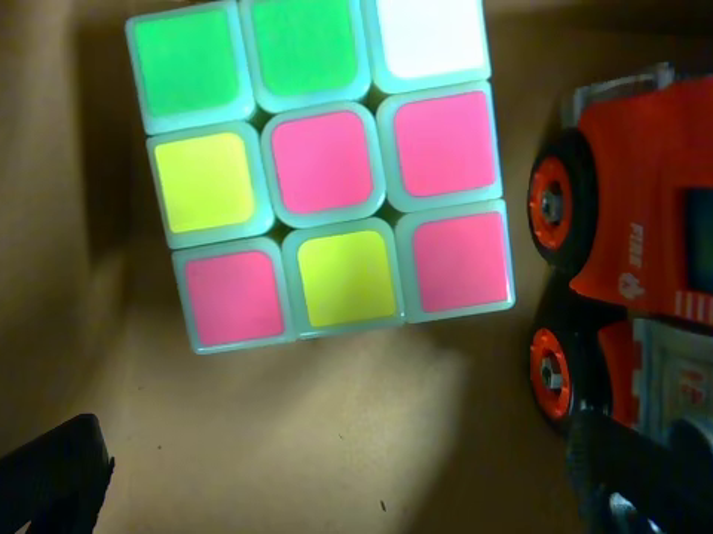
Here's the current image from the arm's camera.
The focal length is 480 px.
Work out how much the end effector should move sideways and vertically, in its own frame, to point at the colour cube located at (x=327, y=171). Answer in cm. 0.2 centimeters to the left, 5.1 centimeters up
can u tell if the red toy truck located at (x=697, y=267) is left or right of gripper Right
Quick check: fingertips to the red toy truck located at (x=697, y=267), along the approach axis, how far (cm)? 1.3 centimeters
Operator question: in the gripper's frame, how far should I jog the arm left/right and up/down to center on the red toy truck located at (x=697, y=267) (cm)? 7.0 centimeters to the right, 3.2 centimeters up
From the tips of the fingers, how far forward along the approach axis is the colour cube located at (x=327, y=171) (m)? 0.011 meters
